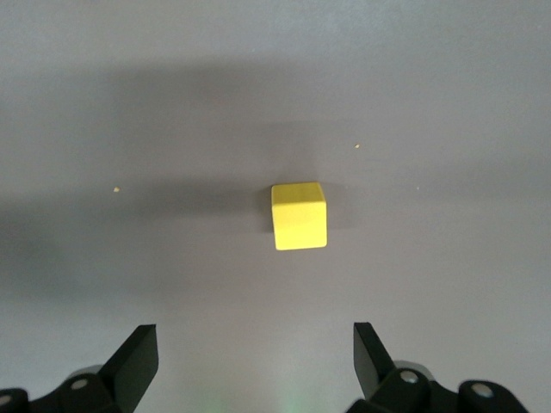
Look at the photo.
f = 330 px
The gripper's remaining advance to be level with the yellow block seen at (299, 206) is 14 centimetres.
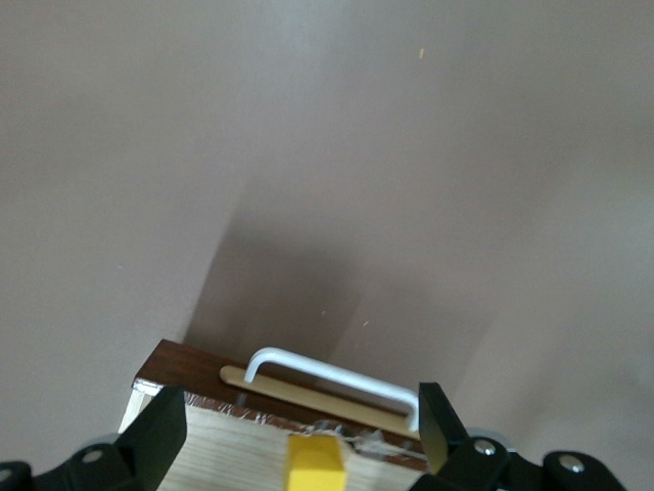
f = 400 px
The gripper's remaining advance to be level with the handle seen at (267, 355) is 16 centimetres.
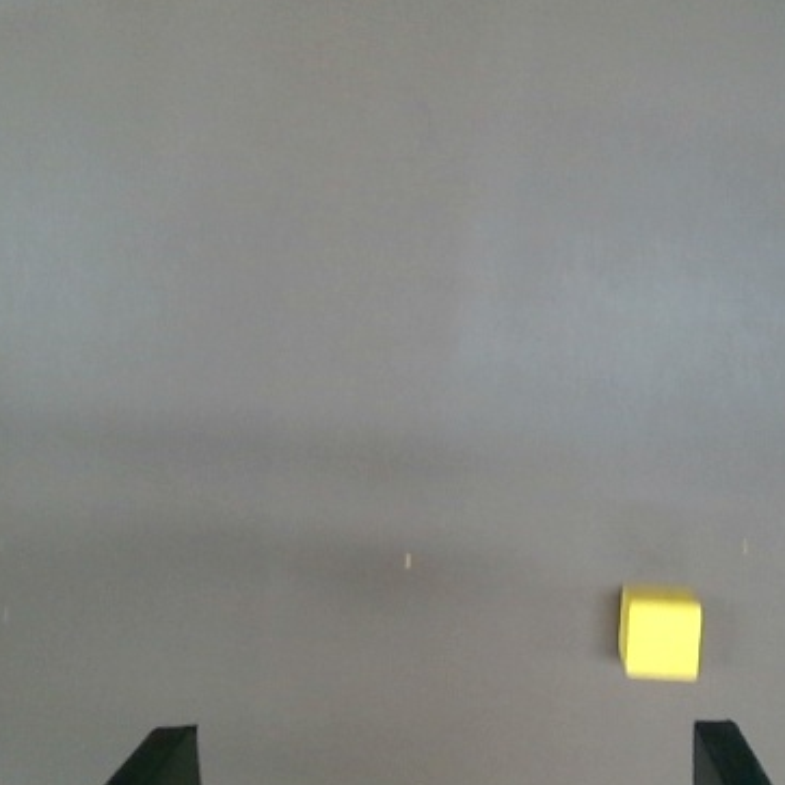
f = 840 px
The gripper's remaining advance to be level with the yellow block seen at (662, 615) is 39 centimetres.
